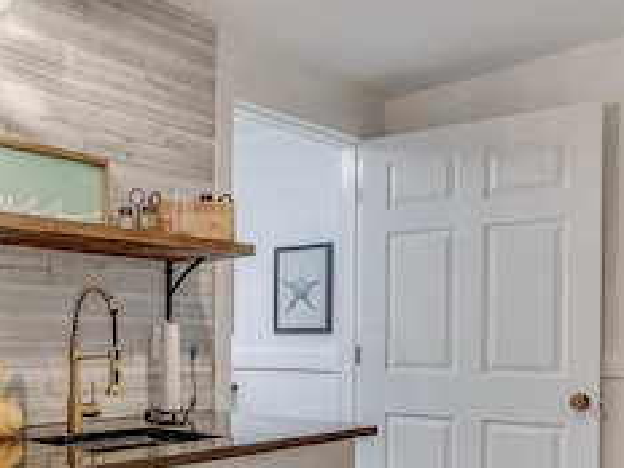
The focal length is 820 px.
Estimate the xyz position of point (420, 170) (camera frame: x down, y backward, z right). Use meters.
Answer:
(-0.24, -3.64, 0.42)

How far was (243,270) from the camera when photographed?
4591 mm

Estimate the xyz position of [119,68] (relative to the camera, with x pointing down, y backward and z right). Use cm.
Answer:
(-51, -258, -60)

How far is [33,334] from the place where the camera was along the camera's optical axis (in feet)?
7.20

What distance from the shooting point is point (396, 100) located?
399cm

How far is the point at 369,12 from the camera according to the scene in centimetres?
303

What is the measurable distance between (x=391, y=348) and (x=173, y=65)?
1544 mm

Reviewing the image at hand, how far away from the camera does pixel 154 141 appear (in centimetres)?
267

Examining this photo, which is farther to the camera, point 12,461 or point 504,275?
point 504,275

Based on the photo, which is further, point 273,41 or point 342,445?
point 273,41

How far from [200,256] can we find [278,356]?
1870 mm

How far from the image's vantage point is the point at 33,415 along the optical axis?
2165 mm

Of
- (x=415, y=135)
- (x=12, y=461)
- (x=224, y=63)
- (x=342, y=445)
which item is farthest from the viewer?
(x=415, y=135)

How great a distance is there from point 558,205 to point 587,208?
10cm

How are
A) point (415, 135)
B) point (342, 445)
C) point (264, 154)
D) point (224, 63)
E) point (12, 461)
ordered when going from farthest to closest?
point (264, 154) → point (415, 135) → point (224, 63) → point (342, 445) → point (12, 461)

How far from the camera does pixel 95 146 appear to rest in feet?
8.04

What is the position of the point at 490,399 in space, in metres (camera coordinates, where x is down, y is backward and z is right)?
(0.66, -3.38, 0.67)

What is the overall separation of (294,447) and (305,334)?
224 centimetres

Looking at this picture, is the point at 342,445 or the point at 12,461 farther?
the point at 342,445

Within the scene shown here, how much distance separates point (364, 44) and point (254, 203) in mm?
1450

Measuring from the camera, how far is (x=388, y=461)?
3560mm

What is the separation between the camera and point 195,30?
2.90 metres

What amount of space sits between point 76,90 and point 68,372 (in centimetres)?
83
